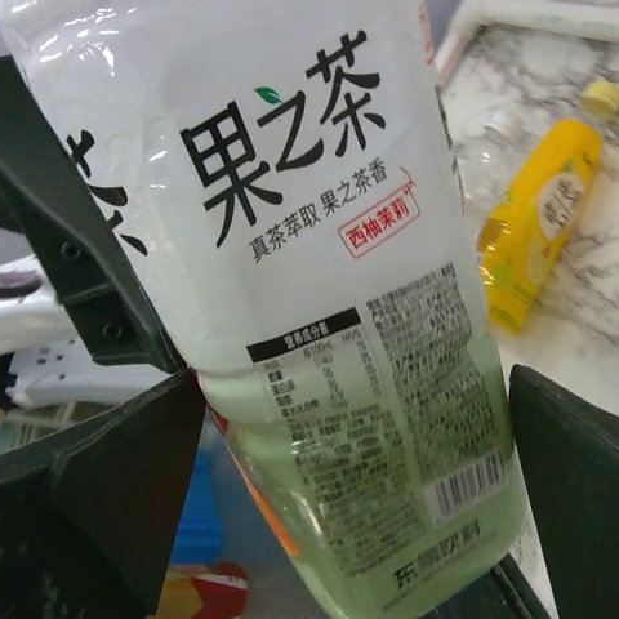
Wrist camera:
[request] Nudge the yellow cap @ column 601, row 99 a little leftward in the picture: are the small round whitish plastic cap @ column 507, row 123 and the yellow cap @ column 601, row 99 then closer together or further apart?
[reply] closer together
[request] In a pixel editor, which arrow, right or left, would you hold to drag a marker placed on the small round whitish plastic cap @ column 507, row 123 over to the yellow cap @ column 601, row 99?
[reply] right
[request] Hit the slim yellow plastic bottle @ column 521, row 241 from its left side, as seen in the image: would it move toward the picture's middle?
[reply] no
